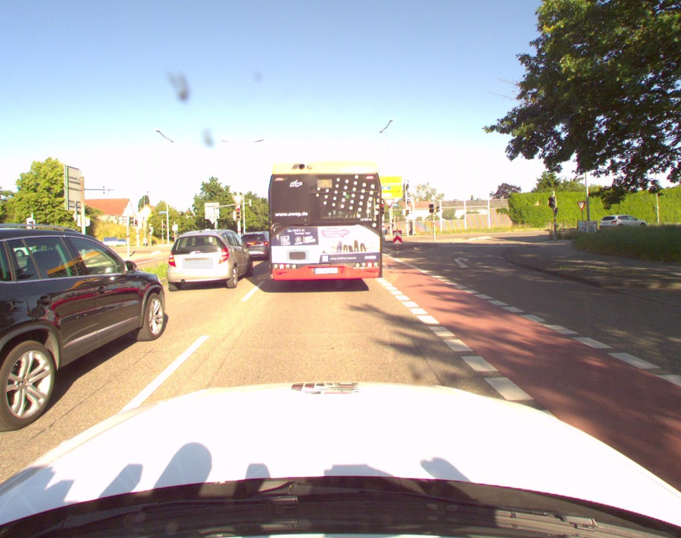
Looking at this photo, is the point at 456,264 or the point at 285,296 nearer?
the point at 285,296

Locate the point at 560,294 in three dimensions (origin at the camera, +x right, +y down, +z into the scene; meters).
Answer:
(4.75, 0.52, 9.30)

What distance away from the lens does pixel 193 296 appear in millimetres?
9762

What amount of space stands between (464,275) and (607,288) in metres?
3.67

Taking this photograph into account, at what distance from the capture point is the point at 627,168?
1576 cm

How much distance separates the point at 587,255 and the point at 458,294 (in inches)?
404

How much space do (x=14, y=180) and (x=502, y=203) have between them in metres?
75.8

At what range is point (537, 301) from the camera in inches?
334

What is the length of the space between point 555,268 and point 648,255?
395 centimetres

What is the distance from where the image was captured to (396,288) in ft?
33.6

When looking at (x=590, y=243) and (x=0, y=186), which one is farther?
(x=0, y=186)

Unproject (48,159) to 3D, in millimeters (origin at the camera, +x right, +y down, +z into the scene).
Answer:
(-41128, -15129, 54416)

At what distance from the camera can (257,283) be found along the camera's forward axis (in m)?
11.5

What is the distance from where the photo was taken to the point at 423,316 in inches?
284

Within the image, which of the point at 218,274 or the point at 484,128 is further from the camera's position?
the point at 484,128

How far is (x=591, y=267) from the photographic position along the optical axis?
12664mm

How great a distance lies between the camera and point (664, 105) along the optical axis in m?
11.4

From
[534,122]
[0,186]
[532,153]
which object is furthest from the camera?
[0,186]

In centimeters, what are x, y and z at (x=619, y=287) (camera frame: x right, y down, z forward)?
(647, 38, 1003)

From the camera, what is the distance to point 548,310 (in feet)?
25.0

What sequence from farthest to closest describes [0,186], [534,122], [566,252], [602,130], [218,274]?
1. [0,186]
2. [566,252]
3. [602,130]
4. [534,122]
5. [218,274]

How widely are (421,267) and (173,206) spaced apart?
2479 inches

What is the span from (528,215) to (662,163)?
51623 millimetres
